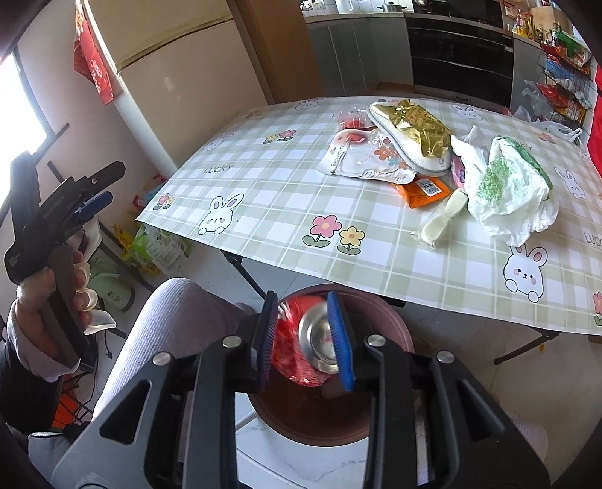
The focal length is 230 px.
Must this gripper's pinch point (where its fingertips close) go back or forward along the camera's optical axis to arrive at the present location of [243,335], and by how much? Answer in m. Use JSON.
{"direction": "back", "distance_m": 0.047}

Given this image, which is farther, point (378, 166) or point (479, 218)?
point (378, 166)

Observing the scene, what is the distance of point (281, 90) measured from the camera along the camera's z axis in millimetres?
833

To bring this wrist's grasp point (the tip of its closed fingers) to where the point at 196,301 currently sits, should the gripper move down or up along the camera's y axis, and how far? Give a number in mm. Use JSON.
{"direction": "down", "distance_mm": 59}

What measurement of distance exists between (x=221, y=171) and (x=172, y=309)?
1.066 feet

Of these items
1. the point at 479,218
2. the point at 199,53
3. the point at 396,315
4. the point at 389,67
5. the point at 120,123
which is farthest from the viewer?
the point at 389,67

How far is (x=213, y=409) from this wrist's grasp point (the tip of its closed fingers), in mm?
88

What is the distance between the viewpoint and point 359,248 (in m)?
0.27

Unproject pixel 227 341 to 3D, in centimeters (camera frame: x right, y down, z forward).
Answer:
(-2.6, 3.6, 7.4)

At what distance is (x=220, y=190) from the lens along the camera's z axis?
1.439 feet

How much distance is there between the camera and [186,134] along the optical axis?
64.5cm

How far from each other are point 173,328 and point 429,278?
332 millimetres

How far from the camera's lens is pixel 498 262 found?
20.2 centimetres

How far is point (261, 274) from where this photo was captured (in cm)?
90.5

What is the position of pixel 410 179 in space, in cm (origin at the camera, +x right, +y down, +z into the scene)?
(15.3, -8.7, 29.3)

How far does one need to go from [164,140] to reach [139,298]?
87.8cm

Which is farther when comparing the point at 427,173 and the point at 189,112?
the point at 189,112

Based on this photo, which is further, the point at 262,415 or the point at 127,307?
the point at 127,307

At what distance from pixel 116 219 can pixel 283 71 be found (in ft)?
3.81

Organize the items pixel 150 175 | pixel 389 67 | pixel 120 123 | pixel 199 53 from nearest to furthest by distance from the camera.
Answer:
pixel 199 53
pixel 120 123
pixel 150 175
pixel 389 67

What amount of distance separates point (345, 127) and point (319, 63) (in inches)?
38.28

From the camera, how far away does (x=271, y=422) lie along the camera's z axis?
0.26 m

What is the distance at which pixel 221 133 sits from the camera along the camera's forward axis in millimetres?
663

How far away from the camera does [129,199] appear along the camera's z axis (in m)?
1.05

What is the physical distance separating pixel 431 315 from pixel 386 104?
624 mm

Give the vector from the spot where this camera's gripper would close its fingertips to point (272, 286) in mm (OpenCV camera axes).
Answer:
(-110, 133, 729)

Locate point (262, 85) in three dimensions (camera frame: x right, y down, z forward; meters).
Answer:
(-0.163, -0.650, 0.802)
